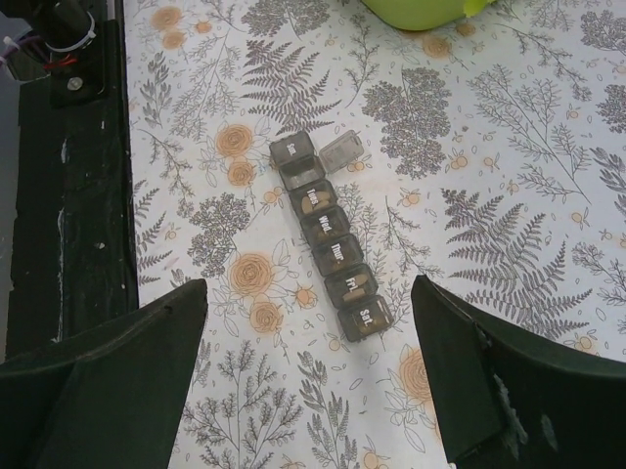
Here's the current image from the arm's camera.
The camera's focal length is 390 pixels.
What is the distance between the spot at pixel 325,415 and the spot at pixel 357,118, measured point to point in mm? Just the number. 279
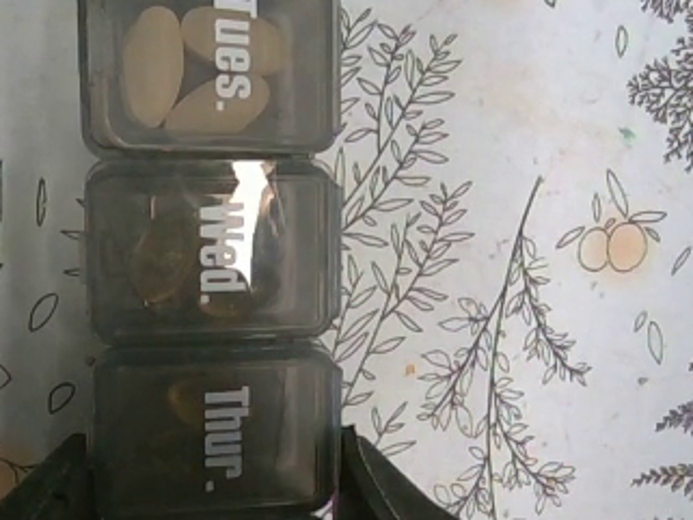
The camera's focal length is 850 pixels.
What is the distance between the spot at pixel 329,398 and the spot at pixel 687,46, measured point to point in mm? Just the number. 109
